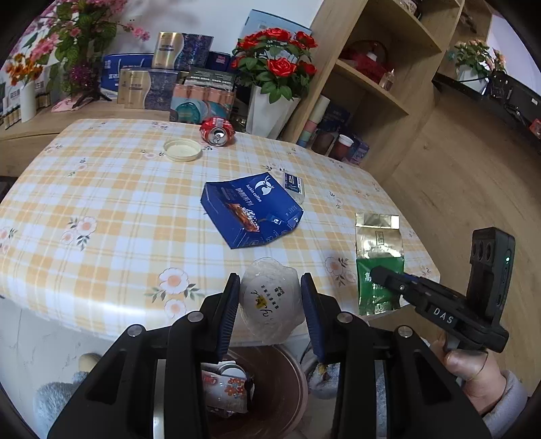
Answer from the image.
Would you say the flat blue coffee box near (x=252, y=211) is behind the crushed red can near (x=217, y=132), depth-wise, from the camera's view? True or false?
False
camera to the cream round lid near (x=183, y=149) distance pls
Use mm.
About 443 mm
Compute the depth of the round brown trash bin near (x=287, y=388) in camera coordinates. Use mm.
About 353 mm
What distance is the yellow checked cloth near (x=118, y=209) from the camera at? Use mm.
About 272 mm
